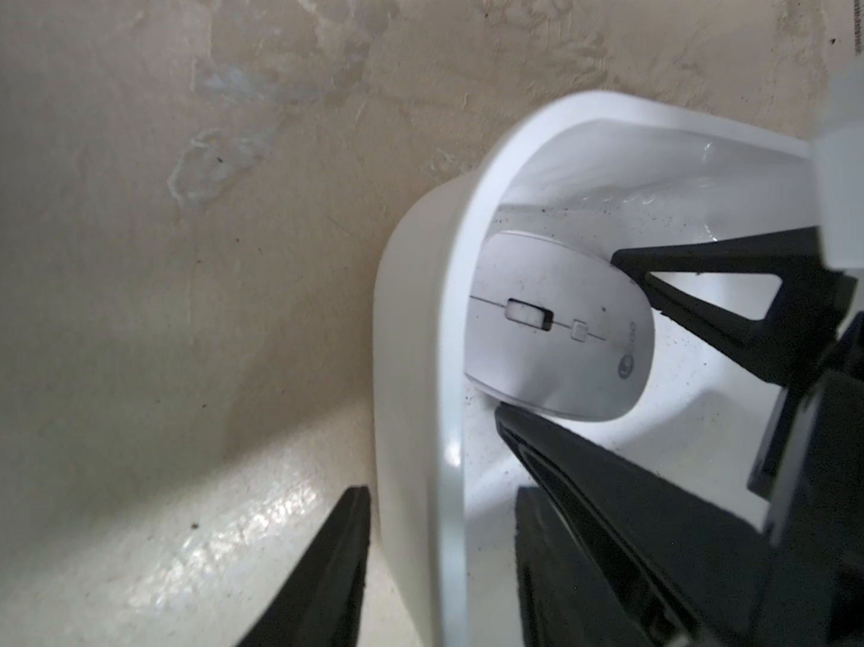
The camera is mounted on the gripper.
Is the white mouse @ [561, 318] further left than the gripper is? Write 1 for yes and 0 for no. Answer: 0
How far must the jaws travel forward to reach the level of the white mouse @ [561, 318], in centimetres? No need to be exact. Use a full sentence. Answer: The approach depth from the fingertips to the white mouse @ [561, 318] is about 7 centimetres.
